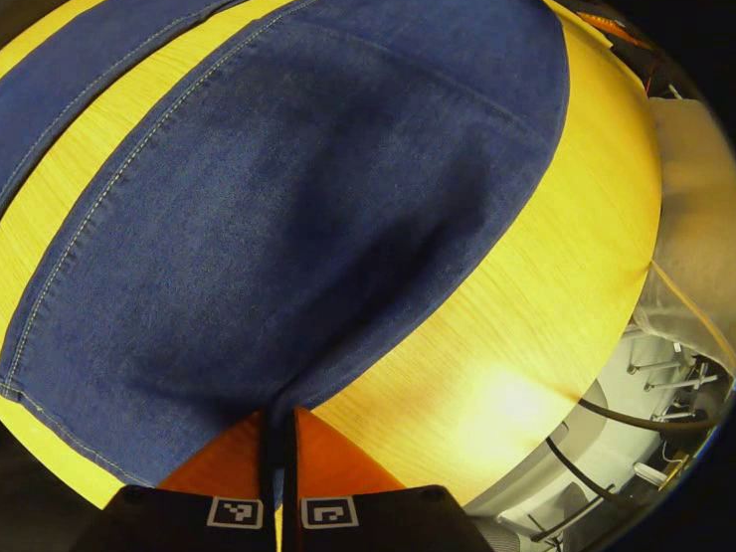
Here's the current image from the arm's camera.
<question>Quick one: the yellow table at (x=522, y=299) or the spot at (x=193, y=313), which is farther out from the camera?</question>
<answer>yellow table at (x=522, y=299)</answer>
<question>Quick one: the spot at (x=484, y=486) or the spot at (x=317, y=462), which is farther out from the camera?</question>
<answer>spot at (x=484, y=486)</answer>
<question>What is the depth value of the spot at (x=15, y=261) (mm)? Number only.</question>
<answer>103</answer>
<question>Can you measure the spot at (x=381, y=362) to the spot at (x=484, y=486) (mm)? Number only.</question>
<answer>136</answer>
